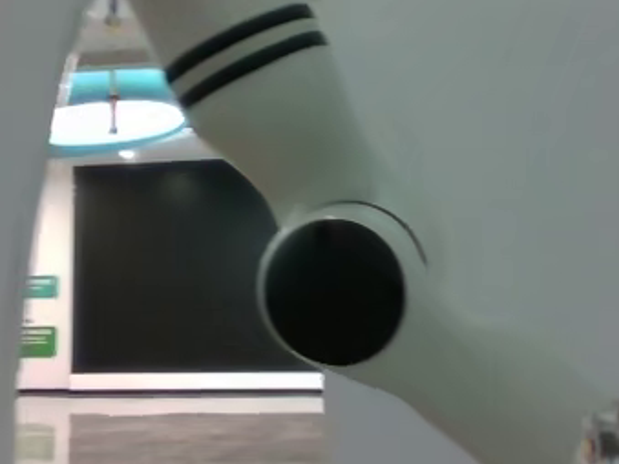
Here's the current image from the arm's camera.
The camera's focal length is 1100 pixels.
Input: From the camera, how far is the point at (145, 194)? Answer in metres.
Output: 4.93 meters.
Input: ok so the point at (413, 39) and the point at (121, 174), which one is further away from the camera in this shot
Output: The point at (121, 174).
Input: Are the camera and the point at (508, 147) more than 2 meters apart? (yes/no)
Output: No.
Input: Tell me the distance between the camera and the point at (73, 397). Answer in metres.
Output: 5.06 meters.
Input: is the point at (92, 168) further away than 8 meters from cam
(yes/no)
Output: No.
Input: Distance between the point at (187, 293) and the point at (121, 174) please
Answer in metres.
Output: 0.60 meters.
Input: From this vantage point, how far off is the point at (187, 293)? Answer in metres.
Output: 4.89 meters.
